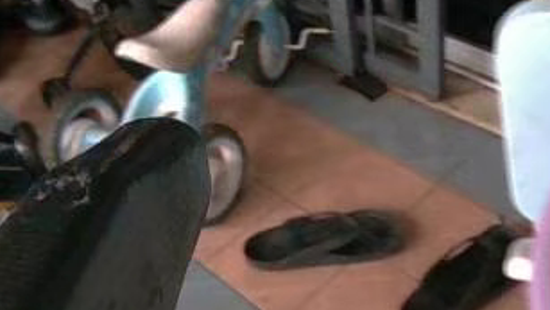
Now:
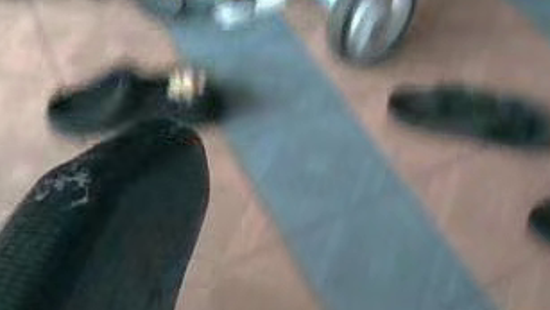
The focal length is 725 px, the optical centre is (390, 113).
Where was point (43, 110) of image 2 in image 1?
out of view
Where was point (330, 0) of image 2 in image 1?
hidden
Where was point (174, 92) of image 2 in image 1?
hidden
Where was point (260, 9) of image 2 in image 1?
hidden
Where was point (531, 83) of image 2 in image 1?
[370, 193]
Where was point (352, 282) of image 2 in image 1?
out of view
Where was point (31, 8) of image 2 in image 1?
out of view
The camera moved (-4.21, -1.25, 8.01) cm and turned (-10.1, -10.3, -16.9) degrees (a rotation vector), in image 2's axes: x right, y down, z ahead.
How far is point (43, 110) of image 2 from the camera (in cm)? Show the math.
In image 1: out of view, so can't triangulate
Depth ≈ 108.6 cm
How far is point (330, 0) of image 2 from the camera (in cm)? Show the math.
In image 1: hidden, so can't triangulate
Depth ≈ 114.2 cm
